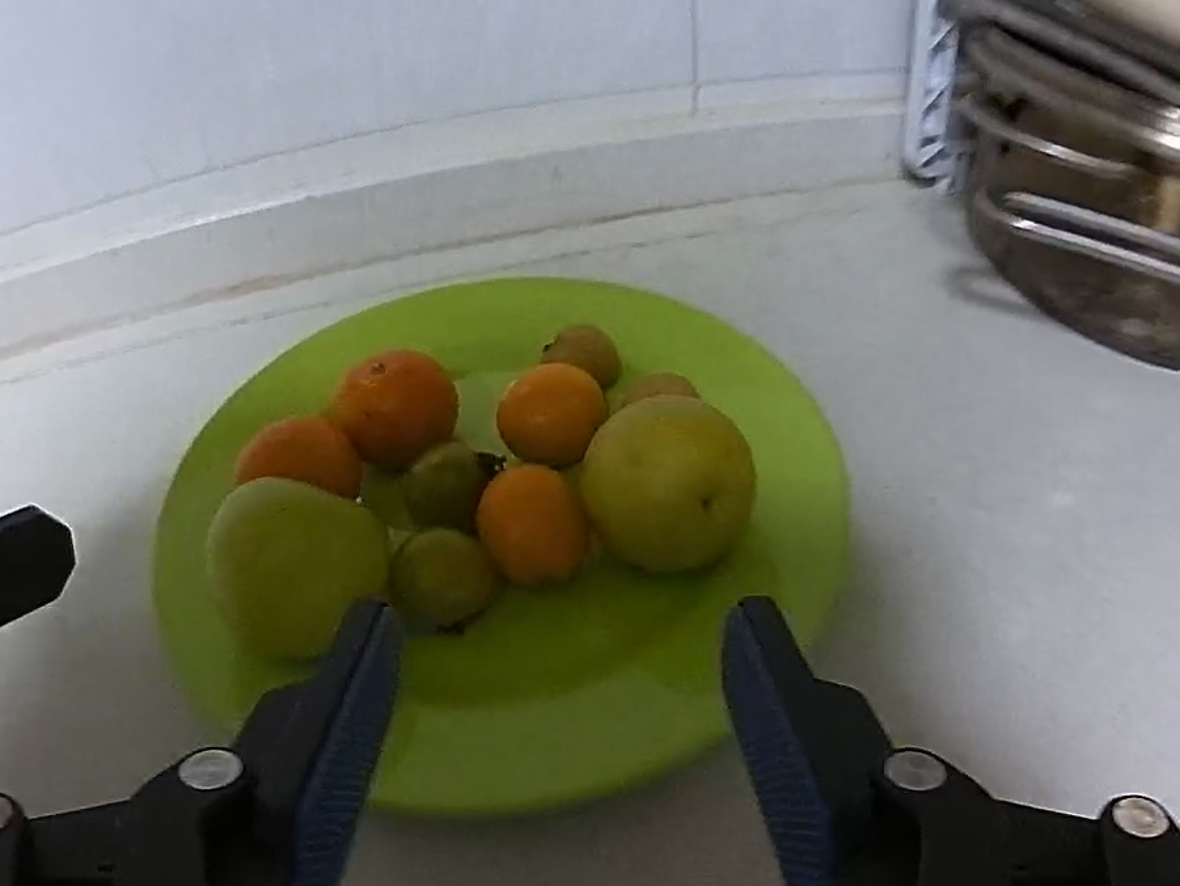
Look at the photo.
Suppose the green apple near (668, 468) stays put and the large orange near (400, 403) gets nudged away from it. Seen from the camera, does the large orange near (400, 403) slide left or right? Answer: left
In a swap of the large orange near (400, 403) and the green apple, is the large orange near (400, 403)'s trip across the image toward the right or left? Answer: right
